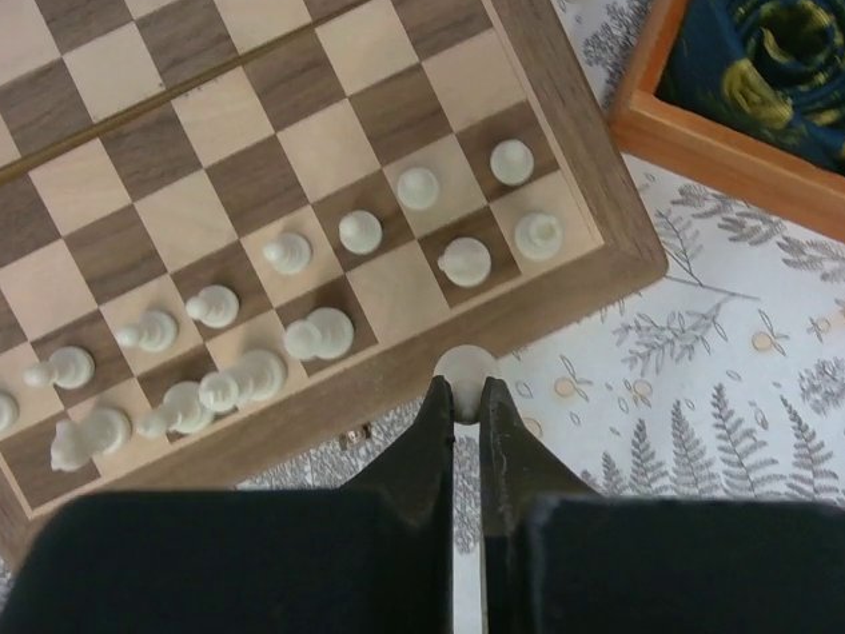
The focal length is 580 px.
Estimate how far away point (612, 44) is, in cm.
24.3
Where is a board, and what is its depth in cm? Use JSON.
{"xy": [429, 76], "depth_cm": 21.8}
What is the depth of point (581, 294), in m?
0.224
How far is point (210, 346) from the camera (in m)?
0.223
